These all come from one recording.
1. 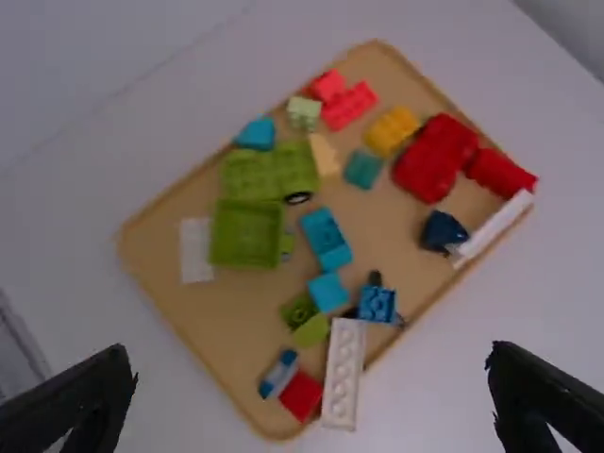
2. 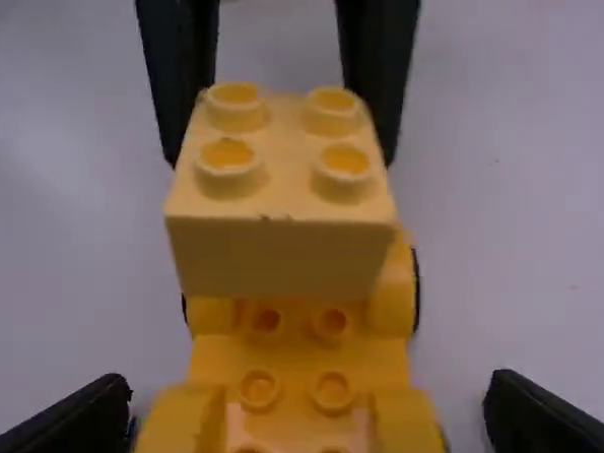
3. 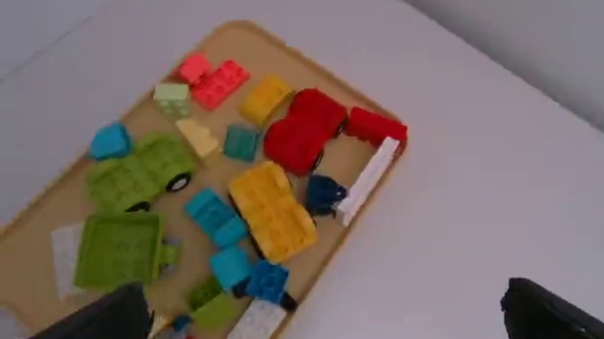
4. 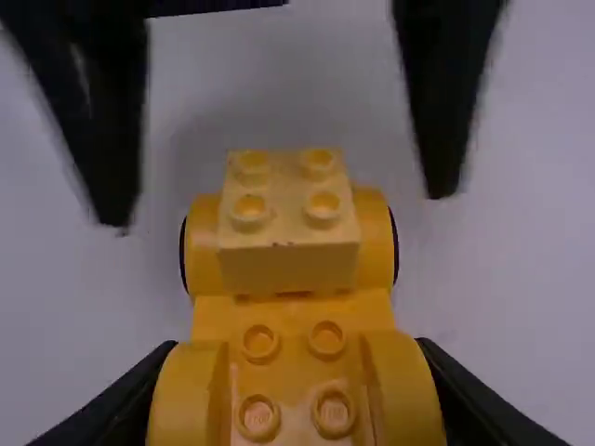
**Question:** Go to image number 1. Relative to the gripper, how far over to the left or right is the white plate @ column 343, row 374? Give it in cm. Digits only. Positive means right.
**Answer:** 3.0

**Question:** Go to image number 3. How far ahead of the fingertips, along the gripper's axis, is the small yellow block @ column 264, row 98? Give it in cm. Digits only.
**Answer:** 34.4

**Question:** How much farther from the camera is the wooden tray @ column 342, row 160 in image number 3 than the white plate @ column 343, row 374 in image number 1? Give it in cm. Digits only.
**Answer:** 9.9

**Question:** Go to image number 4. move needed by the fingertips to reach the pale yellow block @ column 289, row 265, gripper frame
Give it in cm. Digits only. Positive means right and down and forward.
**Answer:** -0.3, -2.7, 0.3

